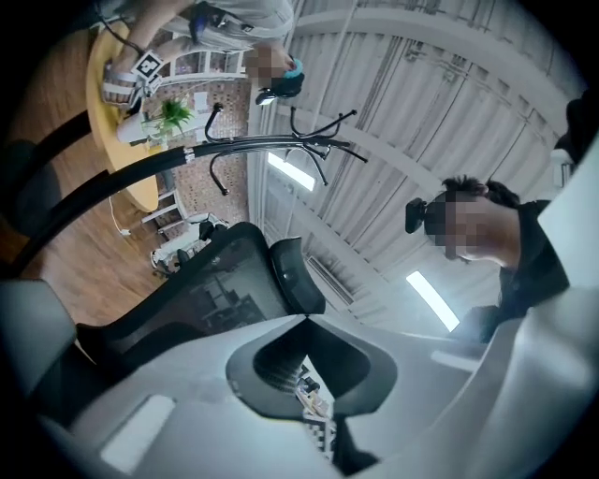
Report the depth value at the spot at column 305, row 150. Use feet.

1.6

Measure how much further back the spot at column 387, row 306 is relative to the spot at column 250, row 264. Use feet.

5.8

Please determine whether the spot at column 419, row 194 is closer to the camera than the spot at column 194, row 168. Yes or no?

Yes.

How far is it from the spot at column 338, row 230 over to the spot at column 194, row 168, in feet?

9.7

